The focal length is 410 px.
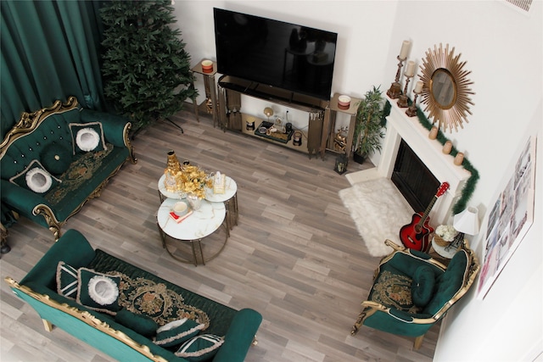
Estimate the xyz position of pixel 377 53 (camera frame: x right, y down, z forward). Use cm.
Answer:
(114, -137, 444)

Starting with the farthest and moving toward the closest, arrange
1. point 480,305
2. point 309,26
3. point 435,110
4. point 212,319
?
point 309,26 → point 435,110 → point 212,319 → point 480,305

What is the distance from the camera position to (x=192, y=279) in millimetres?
3885

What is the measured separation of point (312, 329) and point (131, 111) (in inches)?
130

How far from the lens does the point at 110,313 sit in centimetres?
307

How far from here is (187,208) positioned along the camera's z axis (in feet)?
12.5

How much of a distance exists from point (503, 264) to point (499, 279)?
130mm

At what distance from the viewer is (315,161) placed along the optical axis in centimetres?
516

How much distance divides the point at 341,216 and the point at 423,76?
64.3 inches

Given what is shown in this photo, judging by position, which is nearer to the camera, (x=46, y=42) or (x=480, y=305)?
(x=480, y=305)

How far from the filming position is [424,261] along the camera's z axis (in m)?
3.46

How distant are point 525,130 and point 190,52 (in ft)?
13.5

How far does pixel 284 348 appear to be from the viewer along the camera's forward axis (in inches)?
134

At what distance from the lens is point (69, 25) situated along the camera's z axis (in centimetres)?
434

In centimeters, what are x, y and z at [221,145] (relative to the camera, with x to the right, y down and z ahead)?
(-64, -46, 537)

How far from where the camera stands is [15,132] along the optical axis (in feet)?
13.2

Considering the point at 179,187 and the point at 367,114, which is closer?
the point at 179,187

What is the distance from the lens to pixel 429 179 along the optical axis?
4152 mm

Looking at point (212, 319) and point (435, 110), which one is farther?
point (435, 110)

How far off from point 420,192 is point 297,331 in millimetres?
1991

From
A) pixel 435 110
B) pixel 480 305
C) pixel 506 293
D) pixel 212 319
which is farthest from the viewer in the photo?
pixel 435 110

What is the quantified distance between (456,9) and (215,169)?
3.00 m

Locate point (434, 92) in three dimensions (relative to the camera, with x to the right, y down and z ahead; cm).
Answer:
(149, -81, 378)
